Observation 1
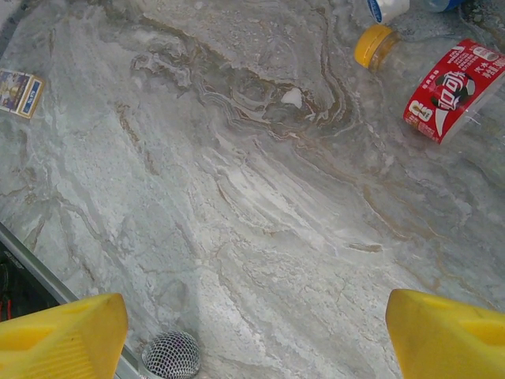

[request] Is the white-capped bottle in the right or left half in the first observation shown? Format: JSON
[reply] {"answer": "right"}
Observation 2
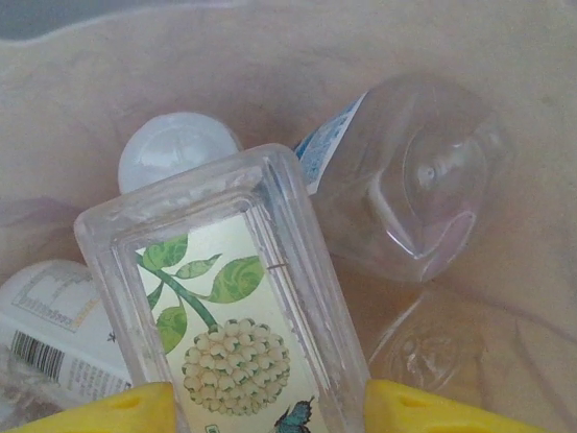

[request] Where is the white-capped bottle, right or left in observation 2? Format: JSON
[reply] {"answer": "left"}
